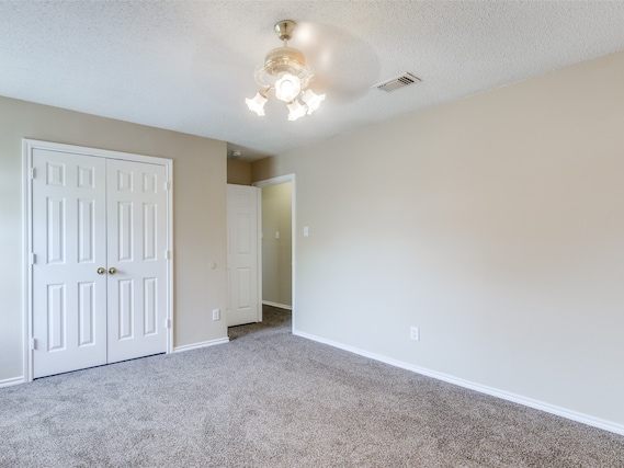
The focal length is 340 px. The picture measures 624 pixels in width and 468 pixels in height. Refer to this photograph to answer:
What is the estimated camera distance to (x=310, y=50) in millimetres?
2194

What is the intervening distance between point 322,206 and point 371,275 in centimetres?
109

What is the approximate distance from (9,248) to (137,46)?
2.11 metres

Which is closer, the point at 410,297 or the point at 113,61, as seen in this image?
the point at 113,61

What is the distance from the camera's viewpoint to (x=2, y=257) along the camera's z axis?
115 inches

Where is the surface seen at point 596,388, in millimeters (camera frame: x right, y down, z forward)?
(1879, 1024, 2258)

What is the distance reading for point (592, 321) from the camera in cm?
228

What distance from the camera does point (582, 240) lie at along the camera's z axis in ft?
7.62

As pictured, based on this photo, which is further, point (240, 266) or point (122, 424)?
point (240, 266)

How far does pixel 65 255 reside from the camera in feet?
10.5

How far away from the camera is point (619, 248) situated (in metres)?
2.19

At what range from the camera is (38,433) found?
2232 millimetres

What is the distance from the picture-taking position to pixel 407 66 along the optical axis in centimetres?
242

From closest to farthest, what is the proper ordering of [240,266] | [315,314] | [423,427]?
[423,427] < [315,314] < [240,266]

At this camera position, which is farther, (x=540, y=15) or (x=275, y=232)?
(x=275, y=232)

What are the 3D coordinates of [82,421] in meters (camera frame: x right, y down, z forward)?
(-1.57, 1.28, 2.37)

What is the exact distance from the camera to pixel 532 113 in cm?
256

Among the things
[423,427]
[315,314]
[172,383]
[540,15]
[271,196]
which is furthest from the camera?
[271,196]

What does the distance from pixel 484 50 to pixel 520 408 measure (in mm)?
2512

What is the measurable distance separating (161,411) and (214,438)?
23.1 inches

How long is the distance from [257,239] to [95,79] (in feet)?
9.84

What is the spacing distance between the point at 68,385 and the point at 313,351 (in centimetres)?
226

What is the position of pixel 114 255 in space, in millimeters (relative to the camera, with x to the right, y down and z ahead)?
(-1977, 221, 3476)
